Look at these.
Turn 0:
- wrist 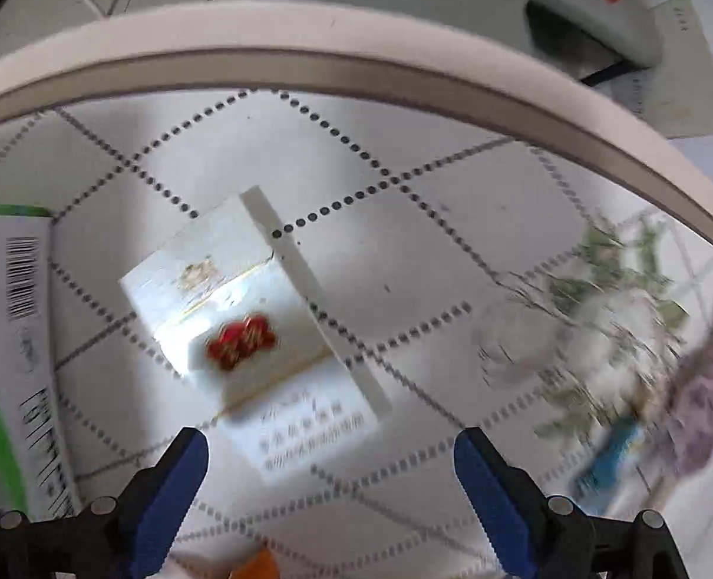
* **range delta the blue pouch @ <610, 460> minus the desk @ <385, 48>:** 43 millimeters
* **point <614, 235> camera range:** 133 millimeters
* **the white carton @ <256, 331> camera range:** 119 millimeters
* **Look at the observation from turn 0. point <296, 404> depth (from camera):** 125 millimeters
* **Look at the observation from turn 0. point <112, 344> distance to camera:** 113 millimeters
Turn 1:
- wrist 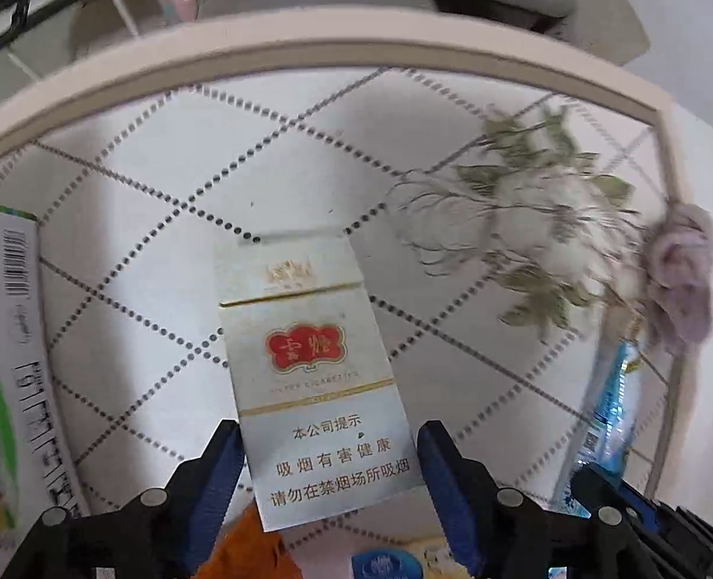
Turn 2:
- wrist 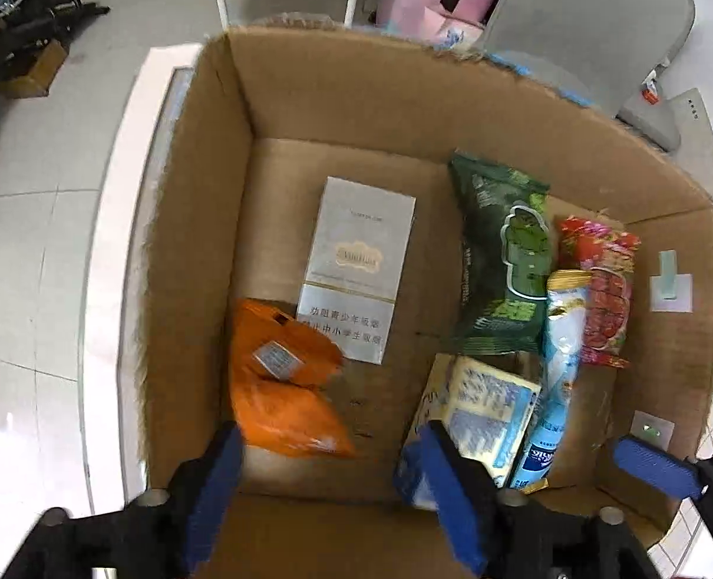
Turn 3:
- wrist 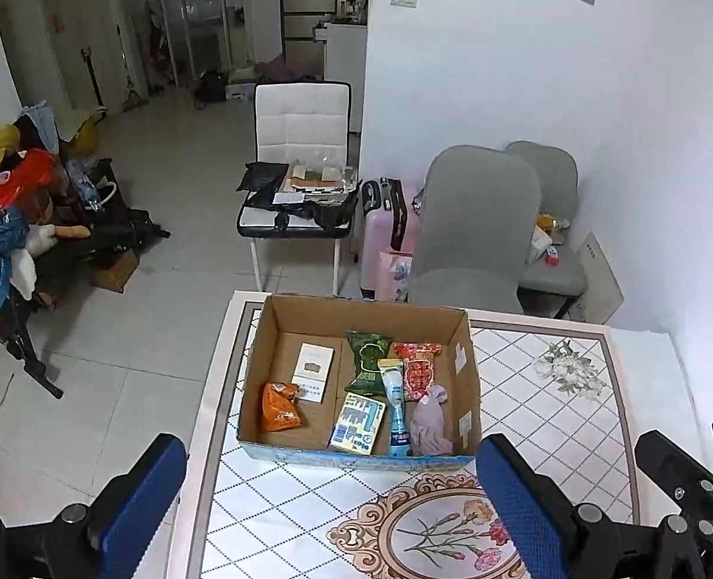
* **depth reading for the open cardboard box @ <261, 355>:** 561 millimeters
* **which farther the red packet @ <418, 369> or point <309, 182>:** point <309, 182>
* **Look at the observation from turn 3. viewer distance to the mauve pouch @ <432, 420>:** 538 millimeters
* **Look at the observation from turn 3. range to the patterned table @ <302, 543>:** 436 millimeters
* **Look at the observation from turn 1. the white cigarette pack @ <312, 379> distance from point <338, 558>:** 135 millimeters
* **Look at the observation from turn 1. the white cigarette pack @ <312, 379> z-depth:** 112 millimeters
